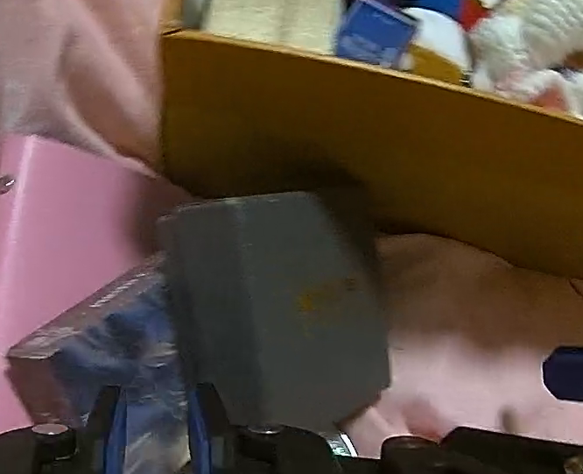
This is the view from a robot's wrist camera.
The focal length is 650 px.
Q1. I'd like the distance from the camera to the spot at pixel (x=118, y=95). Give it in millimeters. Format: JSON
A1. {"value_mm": 232}

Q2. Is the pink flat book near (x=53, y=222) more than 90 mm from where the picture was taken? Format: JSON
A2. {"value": true}

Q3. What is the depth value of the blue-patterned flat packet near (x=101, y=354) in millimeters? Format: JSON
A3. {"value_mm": 173}

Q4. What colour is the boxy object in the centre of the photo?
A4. It is dark grey.

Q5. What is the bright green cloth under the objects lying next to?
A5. The cloth is pink, not green; it lies beside a cardboard box.

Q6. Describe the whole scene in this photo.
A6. Several box-like objects, including a dark one in the middle and a blue-patterned one beside it, lie on a pinkish cloth. A brown open box holding assorted small items sits along the top, and a pink object is at the left. Dark gripper parts show along the bottom edge.

